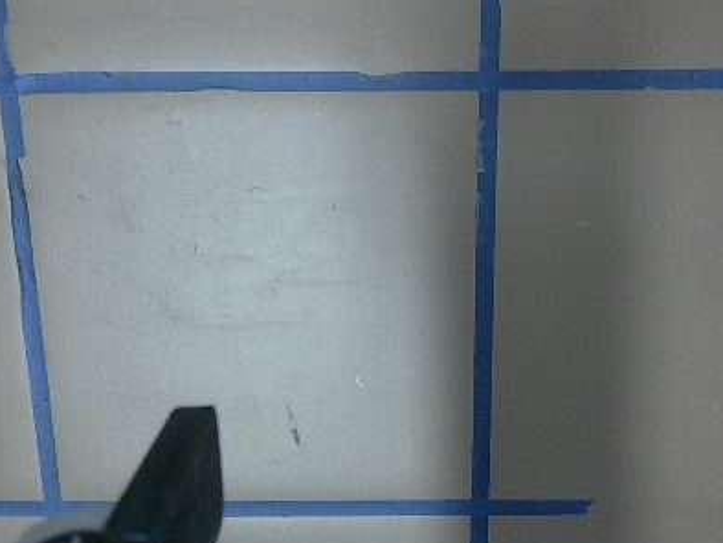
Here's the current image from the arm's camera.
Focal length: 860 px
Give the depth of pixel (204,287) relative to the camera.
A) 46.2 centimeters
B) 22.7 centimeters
A
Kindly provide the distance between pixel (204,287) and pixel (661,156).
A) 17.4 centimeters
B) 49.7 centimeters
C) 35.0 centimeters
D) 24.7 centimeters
D
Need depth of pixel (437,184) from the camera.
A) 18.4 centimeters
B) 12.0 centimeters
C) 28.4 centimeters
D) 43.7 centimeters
D
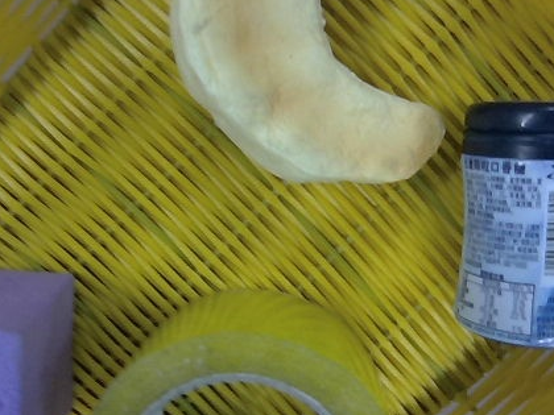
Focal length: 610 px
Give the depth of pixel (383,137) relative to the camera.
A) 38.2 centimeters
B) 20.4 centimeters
B
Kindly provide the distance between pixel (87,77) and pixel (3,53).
3.0 centimeters
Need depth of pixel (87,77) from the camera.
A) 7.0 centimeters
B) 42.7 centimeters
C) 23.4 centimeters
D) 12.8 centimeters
C
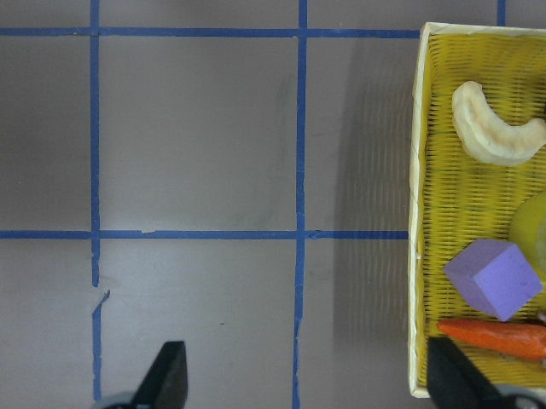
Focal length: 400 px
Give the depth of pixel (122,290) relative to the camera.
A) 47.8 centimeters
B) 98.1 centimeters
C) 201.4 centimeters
A
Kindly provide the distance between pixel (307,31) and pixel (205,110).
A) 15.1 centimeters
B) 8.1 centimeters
A
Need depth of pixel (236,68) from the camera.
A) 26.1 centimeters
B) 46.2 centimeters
B
